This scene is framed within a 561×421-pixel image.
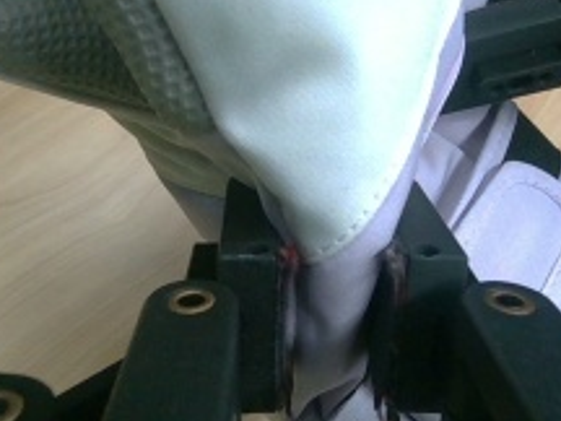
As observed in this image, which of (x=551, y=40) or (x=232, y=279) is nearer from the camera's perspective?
(x=232, y=279)

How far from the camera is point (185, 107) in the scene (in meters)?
0.07

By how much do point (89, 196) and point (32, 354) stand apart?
0.262 ft

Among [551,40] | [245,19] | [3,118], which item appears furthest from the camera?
[3,118]

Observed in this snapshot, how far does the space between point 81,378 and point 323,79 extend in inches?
8.09

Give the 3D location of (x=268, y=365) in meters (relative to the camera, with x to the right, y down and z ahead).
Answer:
(-0.002, 0.022, 0.080)

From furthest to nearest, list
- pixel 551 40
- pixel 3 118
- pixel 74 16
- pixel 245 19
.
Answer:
pixel 3 118 > pixel 551 40 > pixel 74 16 > pixel 245 19

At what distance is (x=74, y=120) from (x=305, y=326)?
241 mm

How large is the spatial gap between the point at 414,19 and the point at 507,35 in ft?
0.19

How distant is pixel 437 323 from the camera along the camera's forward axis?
77mm

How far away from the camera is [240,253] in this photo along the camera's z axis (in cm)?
7.6

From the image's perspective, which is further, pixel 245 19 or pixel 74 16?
pixel 74 16

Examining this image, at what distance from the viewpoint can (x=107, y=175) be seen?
0.933ft

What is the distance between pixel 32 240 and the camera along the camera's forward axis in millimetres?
256

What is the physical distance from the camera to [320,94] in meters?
0.07

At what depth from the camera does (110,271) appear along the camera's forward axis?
26.1 centimetres

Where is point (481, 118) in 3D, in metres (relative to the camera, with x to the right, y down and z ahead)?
(0.055, -0.026, 0.156)

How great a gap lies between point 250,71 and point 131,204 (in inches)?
8.75

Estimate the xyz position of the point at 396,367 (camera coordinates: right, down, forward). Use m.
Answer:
(0.016, 0.022, 0.080)

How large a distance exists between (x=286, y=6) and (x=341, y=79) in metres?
0.01

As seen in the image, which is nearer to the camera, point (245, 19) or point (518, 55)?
point (245, 19)

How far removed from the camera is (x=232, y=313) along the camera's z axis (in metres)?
0.07

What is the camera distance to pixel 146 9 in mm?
69
